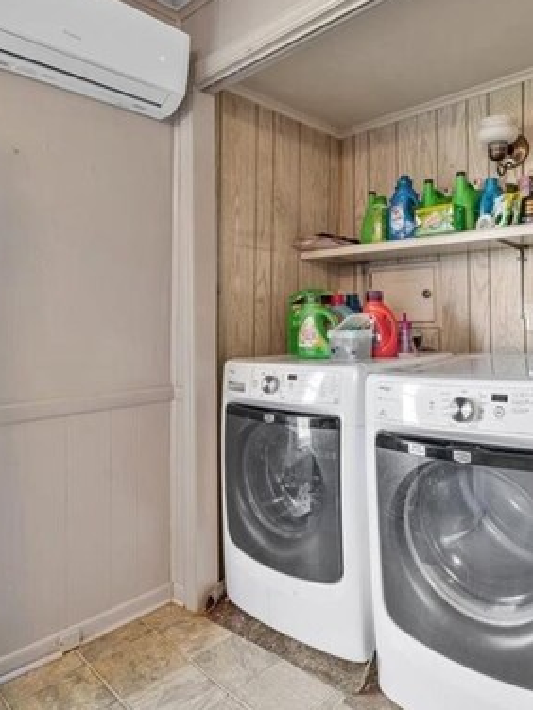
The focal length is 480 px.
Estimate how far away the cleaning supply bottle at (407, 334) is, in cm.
204.9
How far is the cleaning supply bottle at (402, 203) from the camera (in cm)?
217.0
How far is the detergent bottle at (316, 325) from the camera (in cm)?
195.7
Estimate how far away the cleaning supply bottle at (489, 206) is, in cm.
195.9
